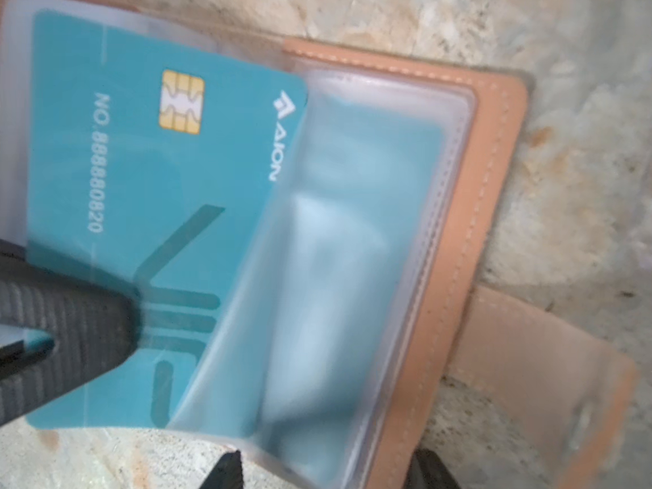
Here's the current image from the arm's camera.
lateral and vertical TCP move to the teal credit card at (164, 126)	Left 1.4 inches; up 2.9 inches
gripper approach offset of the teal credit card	0.9 inches
